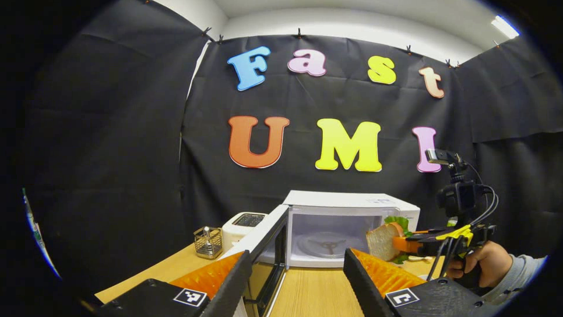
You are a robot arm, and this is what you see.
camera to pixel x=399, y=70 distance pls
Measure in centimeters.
85.1 cm from the camera.
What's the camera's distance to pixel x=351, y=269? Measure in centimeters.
I'd estimate 10.9 cm.
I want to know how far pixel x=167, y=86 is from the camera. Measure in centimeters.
I'd say 73.7 cm.
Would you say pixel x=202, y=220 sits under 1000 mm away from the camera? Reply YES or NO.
YES
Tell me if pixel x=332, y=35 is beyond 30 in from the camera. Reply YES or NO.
YES
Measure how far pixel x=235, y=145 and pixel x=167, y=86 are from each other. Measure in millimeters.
approx 509 mm
